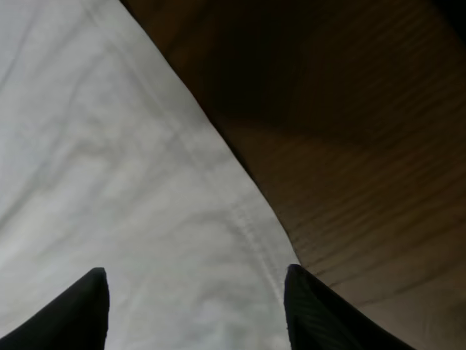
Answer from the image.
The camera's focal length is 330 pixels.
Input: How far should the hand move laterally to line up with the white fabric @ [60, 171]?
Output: Left: 3.5 inches
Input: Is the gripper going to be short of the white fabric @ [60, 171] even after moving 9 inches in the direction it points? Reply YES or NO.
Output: NO
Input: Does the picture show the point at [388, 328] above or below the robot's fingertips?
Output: Below
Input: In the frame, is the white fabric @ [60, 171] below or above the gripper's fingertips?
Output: Above
